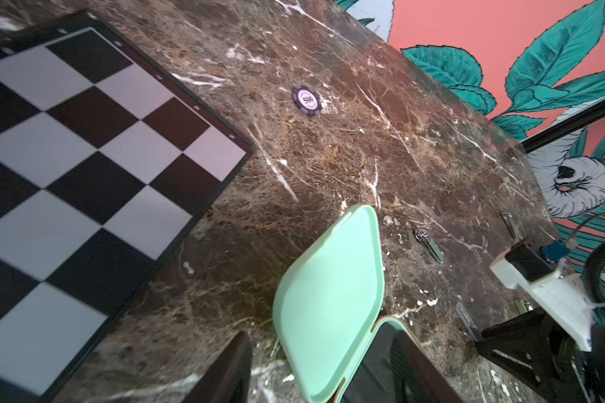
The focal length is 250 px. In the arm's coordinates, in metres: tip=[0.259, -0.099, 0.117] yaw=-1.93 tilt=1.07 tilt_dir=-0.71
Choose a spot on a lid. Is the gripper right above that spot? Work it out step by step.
Lid: pixel (328, 298)
Spot straight below the gripper: (240, 345)
Gap right in the image ≈ 0.042 m
Gap up in the image ≈ 0.027 m
Image right, in the arm's axes = (cos(yaw), sin(yaw)) = (cos(-1.93), sin(-1.93)) = (-0.352, -0.936)
Image up, in the arm's axes = (-sin(yaw), cos(yaw)) = (0.936, -0.352)
Move = gap right × image right + gap up × image up = 0.042 × (-0.352, -0.936) + 0.027 × (0.936, -0.352) = (0.010, -0.049) m
New position = tip + move = (0.259, -0.099) + (0.010, -0.049) = (0.269, -0.148) m
Distance to move = √(0.010² + (-0.049)²) = 0.050 m
Lined up (within 0.02 m)? 0.050 ≥ 0.02, so no
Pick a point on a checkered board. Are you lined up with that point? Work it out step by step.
Checkered board: pixel (105, 157)
Spot straight below the gripper: (240, 345)
Gap right in the image ≈ -0.102 m
Gap up in the image ≈ 0.090 m
Image right, in the arm's axes = (cos(yaw), sin(yaw)) = (cos(-1.93), sin(-1.93)) = (-0.352, -0.936)
Image up, in the arm's axes = (-sin(yaw), cos(yaw)) = (0.936, -0.352)
Move = gap right × image right + gap up × image up = -0.102 × (-0.352, -0.936) + 0.090 × (0.936, -0.352) = (0.120, 0.064) m
New position = tip + move = (0.259, -0.099) + (0.120, 0.064) = (0.379, -0.035) m
Distance to move = √(0.120² + 0.064²) = 0.136 m
Lined up (within 0.02 m)? 0.136 ≥ 0.02, so no
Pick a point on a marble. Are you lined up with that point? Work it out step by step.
Marble: pixel (399, 150)
Spot straight below the gripper: (240, 345)
Gap right in the image ≈ 0.202 m
Gap up in the image ≈ 0.246 m
Image right, in the arm's axes = (cos(yaw), sin(yaw)) = (cos(-1.93), sin(-1.93)) = (-0.352, -0.936)
Image up, in the arm's axes = (-sin(yaw), cos(yaw)) = (0.936, -0.352)
Move = gap right × image right + gap up × image up = 0.202 × (-0.352, -0.936) + 0.246 × (0.936, -0.352) = (0.159, -0.276) m
New position = tip + move = (0.259, -0.099) + (0.159, -0.276) = (0.418, -0.375) m
Distance to move = √(0.159² + (-0.276)²) = 0.319 m
Lined up (within 0.02 m)? 0.319 ≥ 0.02, so no
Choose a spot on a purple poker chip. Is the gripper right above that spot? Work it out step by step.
Purple poker chip: pixel (306, 99)
Spot straight below the gripper: (240, 345)
Gap right in the image ≈ 0.040 m
Gap up in the image ≈ 0.246 m
Image right, in the arm's axes = (cos(yaw), sin(yaw)) = (cos(-1.93), sin(-1.93)) = (-0.352, -0.936)
Image up, in the arm's axes = (-sin(yaw), cos(yaw)) = (0.936, -0.352)
Move = gap right × image right + gap up × image up = 0.040 × (-0.352, -0.936) + 0.246 × (0.936, -0.352) = (0.216, -0.124) m
New position = tip + move = (0.259, -0.099) + (0.216, -0.124) = (0.475, -0.223) m
Distance to move = √(0.216² + (-0.124)²) = 0.249 m
Lined up (within 0.02 m)? 0.249 ≥ 0.02, so no
